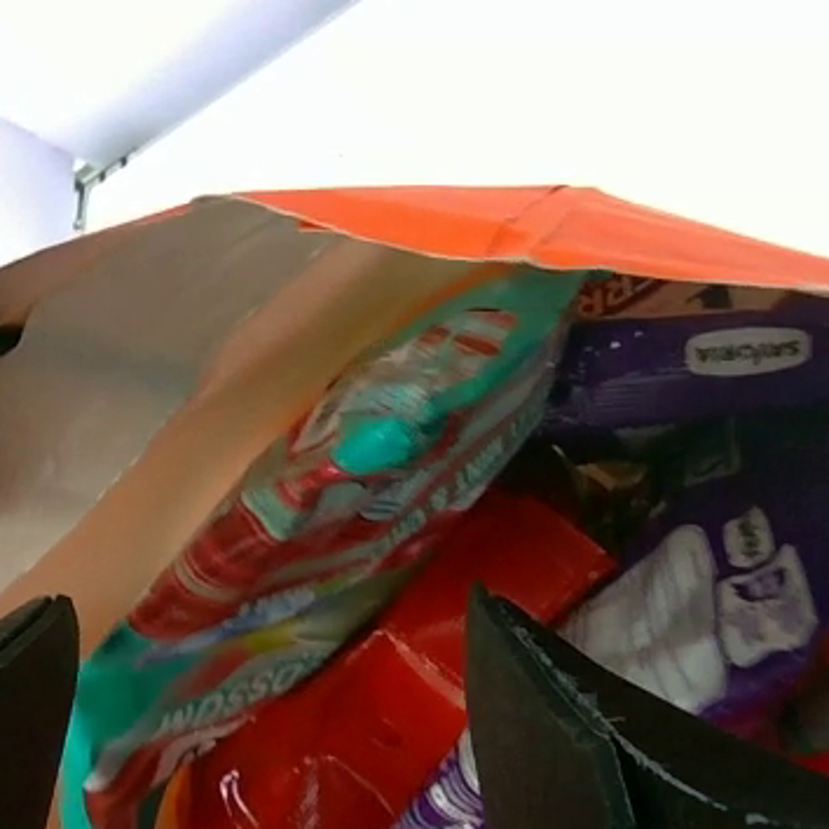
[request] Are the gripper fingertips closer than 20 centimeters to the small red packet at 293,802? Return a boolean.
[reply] true
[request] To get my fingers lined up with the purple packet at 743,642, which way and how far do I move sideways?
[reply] That's 8.4 centimeters right.
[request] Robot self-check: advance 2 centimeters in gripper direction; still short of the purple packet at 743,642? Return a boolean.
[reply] false
